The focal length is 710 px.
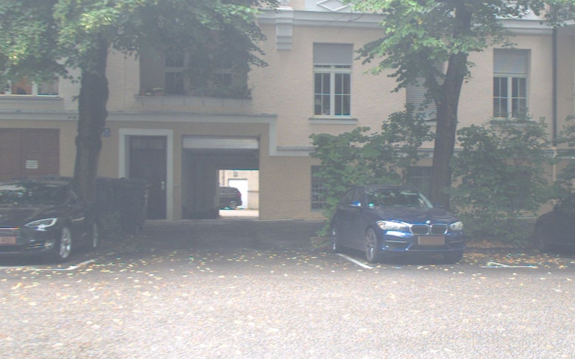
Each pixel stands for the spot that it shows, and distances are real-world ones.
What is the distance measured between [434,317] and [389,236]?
504cm

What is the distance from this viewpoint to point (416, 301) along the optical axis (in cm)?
838

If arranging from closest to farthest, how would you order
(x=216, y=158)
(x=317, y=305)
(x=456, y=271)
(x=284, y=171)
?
1. (x=317, y=305)
2. (x=456, y=271)
3. (x=284, y=171)
4. (x=216, y=158)

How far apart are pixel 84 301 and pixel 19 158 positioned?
15.6 m

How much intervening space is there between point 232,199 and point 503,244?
35652mm

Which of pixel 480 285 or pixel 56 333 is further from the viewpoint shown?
pixel 480 285

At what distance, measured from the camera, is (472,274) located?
1084 cm

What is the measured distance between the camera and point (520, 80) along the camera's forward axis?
80.2 feet

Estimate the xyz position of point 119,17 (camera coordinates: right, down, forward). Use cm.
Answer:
(-233, -215, 1009)

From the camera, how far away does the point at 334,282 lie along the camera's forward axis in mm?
9938

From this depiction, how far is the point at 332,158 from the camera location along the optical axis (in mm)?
16753

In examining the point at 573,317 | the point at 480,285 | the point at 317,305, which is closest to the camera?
the point at 573,317

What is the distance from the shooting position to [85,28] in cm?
1066

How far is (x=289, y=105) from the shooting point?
76.3ft

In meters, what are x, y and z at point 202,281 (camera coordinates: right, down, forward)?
(-1.20, 1.37, 10.17)

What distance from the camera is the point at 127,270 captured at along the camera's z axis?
11656 mm

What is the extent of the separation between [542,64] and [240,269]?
643 inches

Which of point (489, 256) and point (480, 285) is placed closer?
point (480, 285)

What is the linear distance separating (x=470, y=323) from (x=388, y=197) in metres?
8.69

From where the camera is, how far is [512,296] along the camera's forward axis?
8609mm

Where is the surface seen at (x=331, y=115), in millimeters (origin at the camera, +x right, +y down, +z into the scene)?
(1439, -2008, 23544)

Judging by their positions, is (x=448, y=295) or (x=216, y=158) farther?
(x=216, y=158)

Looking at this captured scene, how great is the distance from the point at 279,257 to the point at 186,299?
5756 millimetres
